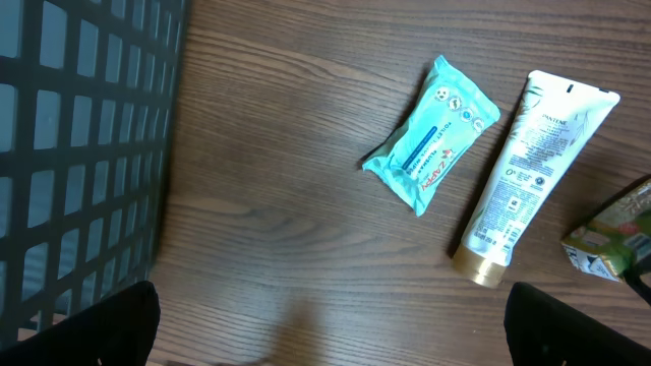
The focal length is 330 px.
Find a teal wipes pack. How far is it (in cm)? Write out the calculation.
Pixel: (455, 112)
Opposite edges: (390, 186), (473, 82)
Span in pixels = sqrt((473 - 390)^2 + (186 - 82)^2) = 133 px
True span: about 12.4 cm
Depth = focal length * true span / span in pixels = 330 * 12.4 / 133 = 30.8 cm
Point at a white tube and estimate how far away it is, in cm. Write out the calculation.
Pixel: (566, 107)
Opposite edges: (455, 267), (577, 82)
Span in pixels = sqrt((577 - 455)^2 + (267 - 82)^2) = 222 px
True span: about 21.1 cm
Depth = focal length * true span / span in pixels = 330 * 21.1 / 222 = 31.4 cm
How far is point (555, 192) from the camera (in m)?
0.345
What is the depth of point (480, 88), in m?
0.330
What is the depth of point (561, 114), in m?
0.307
